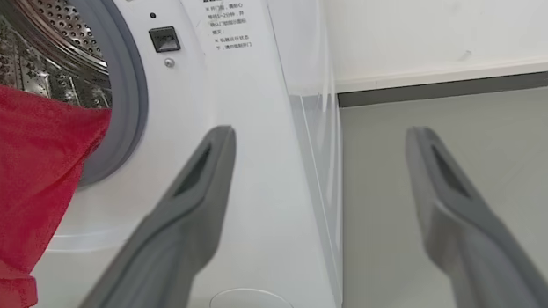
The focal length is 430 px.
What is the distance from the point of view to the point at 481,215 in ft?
0.272

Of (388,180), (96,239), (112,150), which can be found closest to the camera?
(112,150)

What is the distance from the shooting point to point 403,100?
1064mm

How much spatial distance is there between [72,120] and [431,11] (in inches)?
29.58

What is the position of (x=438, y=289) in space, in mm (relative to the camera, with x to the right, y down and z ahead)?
(252, 208, 667)

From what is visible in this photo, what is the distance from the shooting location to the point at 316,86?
1.958 ft

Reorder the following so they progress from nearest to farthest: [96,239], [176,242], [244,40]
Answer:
[176,242] < [244,40] < [96,239]

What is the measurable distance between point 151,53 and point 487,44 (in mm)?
816

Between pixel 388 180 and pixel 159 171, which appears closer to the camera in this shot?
pixel 159 171

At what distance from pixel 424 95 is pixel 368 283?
1.735 ft

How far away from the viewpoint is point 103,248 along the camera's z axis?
554mm

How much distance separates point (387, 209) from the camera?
81.2 cm

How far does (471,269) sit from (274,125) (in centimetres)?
33.1

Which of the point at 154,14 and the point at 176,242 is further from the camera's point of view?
the point at 154,14

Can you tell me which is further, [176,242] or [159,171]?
[159,171]

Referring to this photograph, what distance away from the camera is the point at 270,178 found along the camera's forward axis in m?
0.446

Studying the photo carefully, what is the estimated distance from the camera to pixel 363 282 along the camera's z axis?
0.711m

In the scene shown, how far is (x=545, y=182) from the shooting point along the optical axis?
30.21 inches

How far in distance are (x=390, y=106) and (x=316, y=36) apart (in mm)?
467

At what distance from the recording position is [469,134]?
0.918m

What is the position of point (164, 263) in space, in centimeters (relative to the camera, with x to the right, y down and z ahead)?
(-1.9, 1.8, 7.8)

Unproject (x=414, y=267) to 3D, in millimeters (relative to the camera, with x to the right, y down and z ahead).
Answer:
(228, 183, 707)
